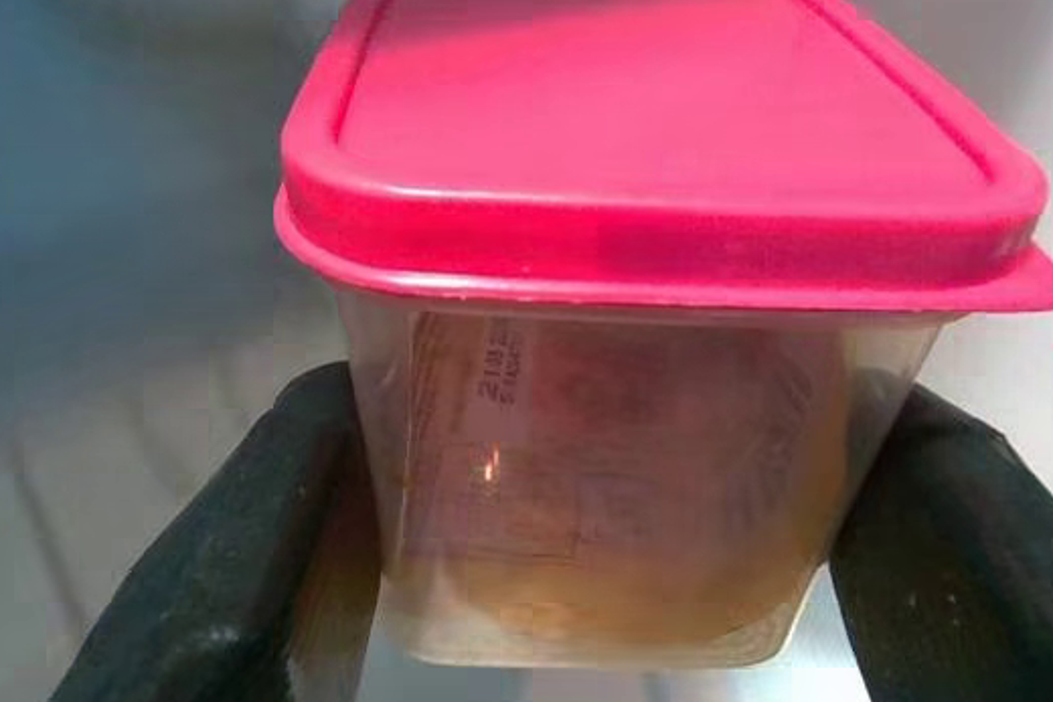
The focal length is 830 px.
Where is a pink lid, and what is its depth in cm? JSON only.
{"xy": [539, 118], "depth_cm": 7.3}
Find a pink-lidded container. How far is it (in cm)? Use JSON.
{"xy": [646, 221], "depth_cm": 5.9}
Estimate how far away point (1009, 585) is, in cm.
6.1
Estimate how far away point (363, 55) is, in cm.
8.5
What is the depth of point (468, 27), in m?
0.095
